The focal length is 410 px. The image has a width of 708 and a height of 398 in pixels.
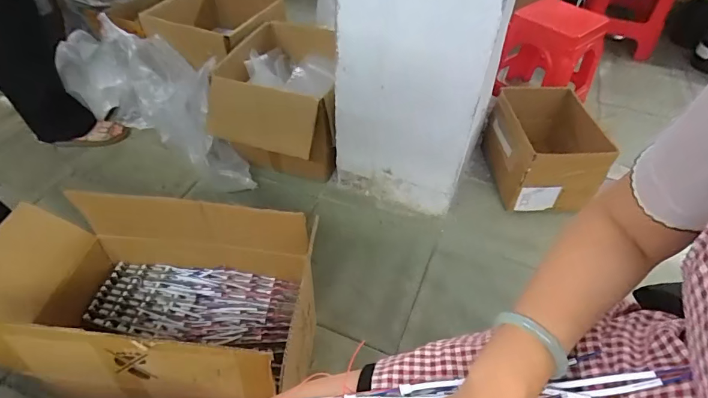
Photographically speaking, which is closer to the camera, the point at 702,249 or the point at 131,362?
the point at 702,249

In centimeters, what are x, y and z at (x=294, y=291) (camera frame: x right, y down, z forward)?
(-13.2, 20.5, 90.9)

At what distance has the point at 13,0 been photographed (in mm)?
1137

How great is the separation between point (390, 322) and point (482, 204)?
0.52m

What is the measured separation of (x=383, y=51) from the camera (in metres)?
0.95

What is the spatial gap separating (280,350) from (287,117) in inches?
22.43

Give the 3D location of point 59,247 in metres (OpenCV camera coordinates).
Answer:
(-0.570, 0.095, 0.797)

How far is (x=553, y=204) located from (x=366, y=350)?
0.73 m

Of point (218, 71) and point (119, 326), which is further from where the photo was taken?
point (218, 71)

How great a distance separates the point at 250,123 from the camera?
1.05 metres

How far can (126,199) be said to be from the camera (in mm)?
758

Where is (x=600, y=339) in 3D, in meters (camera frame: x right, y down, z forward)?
(0.237, 0.136, 0.397)

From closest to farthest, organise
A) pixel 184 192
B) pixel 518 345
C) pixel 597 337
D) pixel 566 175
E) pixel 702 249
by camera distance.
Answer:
pixel 702 249
pixel 518 345
pixel 597 337
pixel 566 175
pixel 184 192

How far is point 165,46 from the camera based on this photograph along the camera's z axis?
4.469ft

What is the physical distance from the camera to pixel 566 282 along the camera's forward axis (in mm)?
373

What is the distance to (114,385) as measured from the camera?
2.185 ft

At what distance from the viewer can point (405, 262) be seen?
4.134 feet

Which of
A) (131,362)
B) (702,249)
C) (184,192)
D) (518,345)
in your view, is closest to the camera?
(702,249)

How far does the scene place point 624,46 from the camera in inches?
81.48

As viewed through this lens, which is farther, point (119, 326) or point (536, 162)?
point (536, 162)

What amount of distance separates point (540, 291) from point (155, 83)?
4.982 ft

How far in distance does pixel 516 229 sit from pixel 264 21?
3.571 ft

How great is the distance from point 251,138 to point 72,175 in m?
0.76
